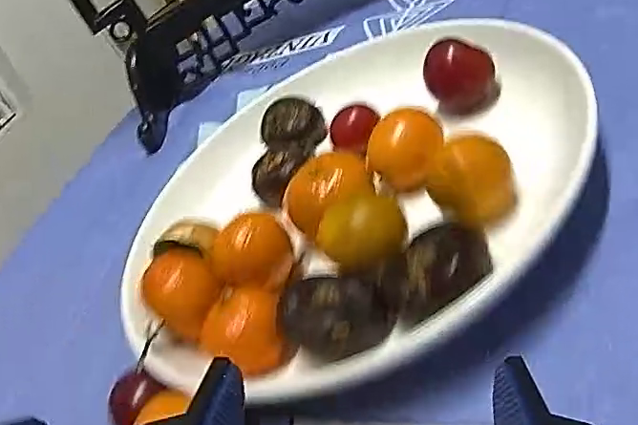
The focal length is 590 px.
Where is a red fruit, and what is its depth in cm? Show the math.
Pixel: (459, 73)
Opposite edges: (459, 39), (459, 114)
Span in pixels = 114 - 39 = 75 px
Real span: about 4.0 cm
Distance from the camera = focal length * real span / span in pixels = 590 * 4.0 / 75 = 31.5 cm
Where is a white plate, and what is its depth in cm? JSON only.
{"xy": [544, 112], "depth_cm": 27.2}
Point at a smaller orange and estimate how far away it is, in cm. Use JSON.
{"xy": [242, 331], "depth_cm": 22.7}
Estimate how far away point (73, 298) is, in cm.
38.7
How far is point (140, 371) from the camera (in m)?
0.236
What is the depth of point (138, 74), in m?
0.535
